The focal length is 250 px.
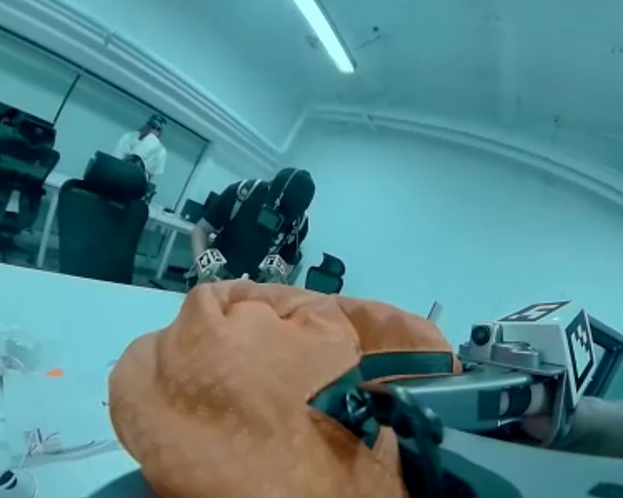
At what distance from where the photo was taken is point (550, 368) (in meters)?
0.100

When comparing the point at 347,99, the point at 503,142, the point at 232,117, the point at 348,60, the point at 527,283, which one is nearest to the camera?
the point at 527,283

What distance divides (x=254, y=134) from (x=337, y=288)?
7.043ft

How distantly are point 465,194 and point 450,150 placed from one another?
1.804ft

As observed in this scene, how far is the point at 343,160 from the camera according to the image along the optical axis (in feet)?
9.799

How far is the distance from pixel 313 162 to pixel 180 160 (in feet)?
5.560

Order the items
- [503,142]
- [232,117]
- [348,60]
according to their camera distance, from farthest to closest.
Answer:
[232,117]
[348,60]
[503,142]

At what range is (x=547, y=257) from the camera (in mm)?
1609

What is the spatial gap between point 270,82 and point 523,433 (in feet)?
12.224

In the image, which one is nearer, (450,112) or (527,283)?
(527,283)

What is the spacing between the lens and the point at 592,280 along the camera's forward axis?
1.332 meters

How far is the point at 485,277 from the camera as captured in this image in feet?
6.068

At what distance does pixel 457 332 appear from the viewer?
183.6cm

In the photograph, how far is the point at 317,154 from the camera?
3232 millimetres

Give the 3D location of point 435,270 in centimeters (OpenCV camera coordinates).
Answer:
(111.6, 17.4, 209.3)

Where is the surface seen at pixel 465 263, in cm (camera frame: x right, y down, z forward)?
(135.8, 9.9, 197.2)

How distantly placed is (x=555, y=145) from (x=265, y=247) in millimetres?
2585

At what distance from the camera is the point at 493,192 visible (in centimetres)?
201.5

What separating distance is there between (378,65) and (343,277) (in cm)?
239.3

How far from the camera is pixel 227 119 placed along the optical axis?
2.910 m

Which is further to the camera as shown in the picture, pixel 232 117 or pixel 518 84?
pixel 232 117

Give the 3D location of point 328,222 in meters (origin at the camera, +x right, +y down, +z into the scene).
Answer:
(0.189, -0.298, 2.819)

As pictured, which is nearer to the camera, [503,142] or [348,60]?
[503,142]
